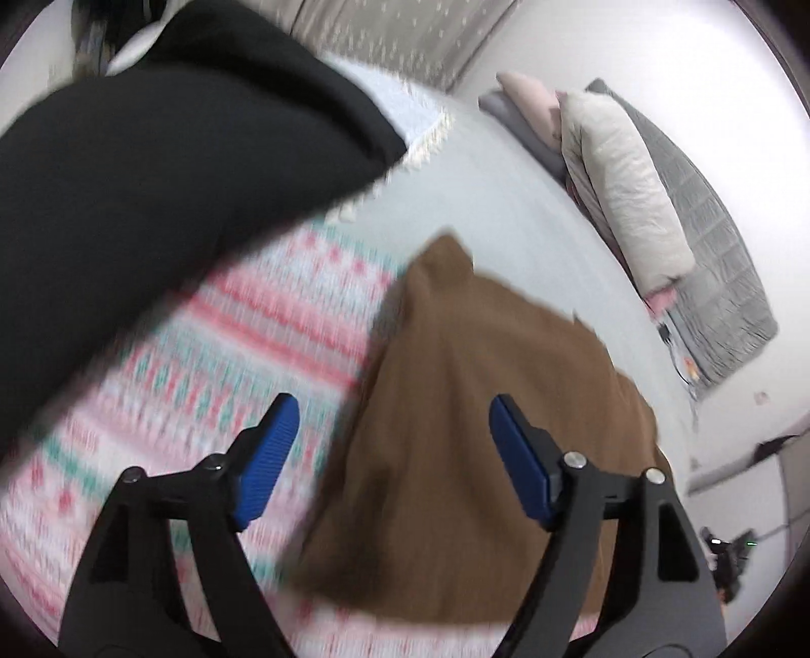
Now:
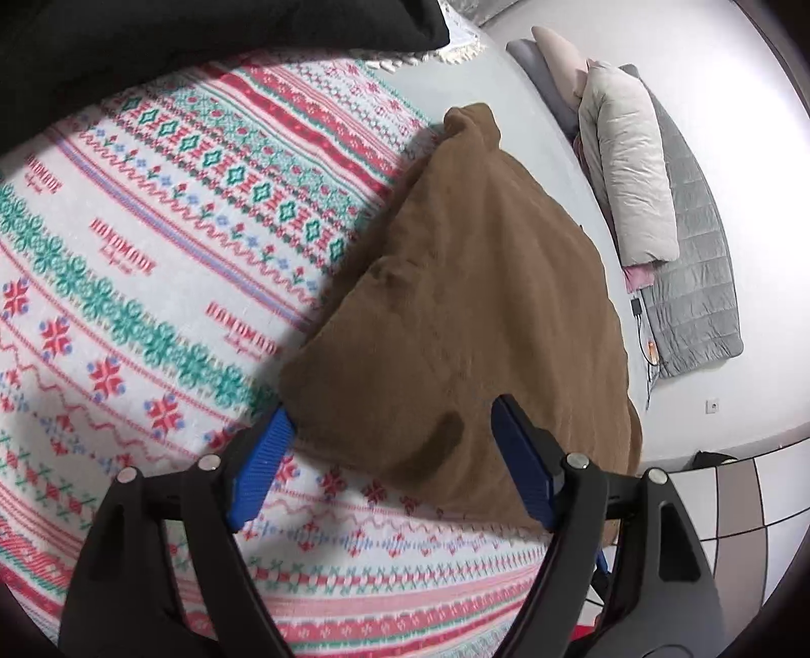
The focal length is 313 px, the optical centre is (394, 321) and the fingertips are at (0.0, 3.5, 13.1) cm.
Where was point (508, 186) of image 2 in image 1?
[480, 324]
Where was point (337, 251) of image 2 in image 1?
[319, 467]
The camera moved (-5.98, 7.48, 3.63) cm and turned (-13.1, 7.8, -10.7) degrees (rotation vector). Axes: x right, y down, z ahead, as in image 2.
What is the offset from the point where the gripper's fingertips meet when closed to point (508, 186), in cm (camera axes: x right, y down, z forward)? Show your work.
Match in image 1: (480, 324)
Lens distortion: too large to triangulate
Estimated depth: about 22.8 cm
Right of the camera: about 9.4 cm
Down from the camera: about -11.1 cm
Offset = (right, down, depth) - fingertips = (9.4, -11.1, 22.8) - (0.0, 3.5, 13.1) = (9.4, -14.6, 9.7) cm
Between the fingers? no
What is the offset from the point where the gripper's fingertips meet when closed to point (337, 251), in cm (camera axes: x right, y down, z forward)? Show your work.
Match in image 1: (319, 467)
Lens distortion: too large to triangulate
Estimated depth: about 16.7 cm
Right of the camera = (x - centre x) * depth / focal length = (337 - 394) * 16.7 / 313 = -3.0 cm
Down from the camera = (y - centre y) * depth / focal length = (251 - 321) * 16.7 / 313 = -3.7 cm
Offset = (right, down, depth) - fingertips = (-3.0, -3.7, 16.7) - (0.0, 3.5, 13.1) = (-3.0, -7.2, 3.6) cm
Between the fingers? no
